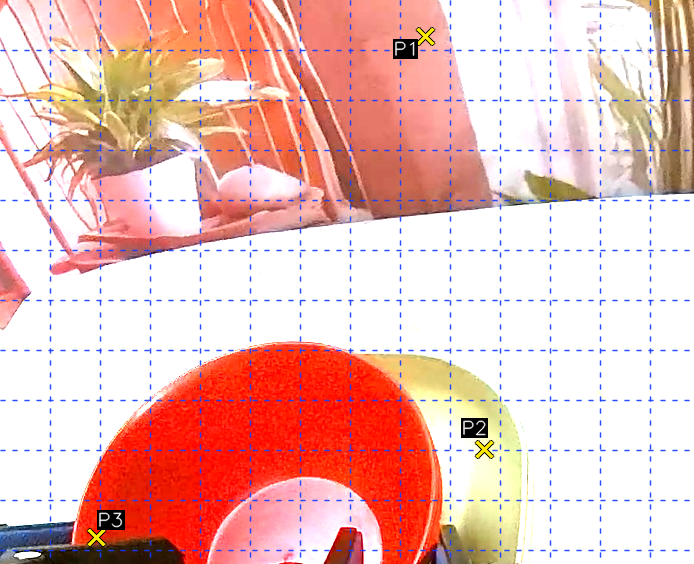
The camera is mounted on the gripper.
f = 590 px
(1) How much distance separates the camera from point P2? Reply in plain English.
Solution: Looks like 18.8 cm.
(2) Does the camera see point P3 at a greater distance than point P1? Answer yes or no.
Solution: no
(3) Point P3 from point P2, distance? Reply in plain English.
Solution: About 12.9 cm.
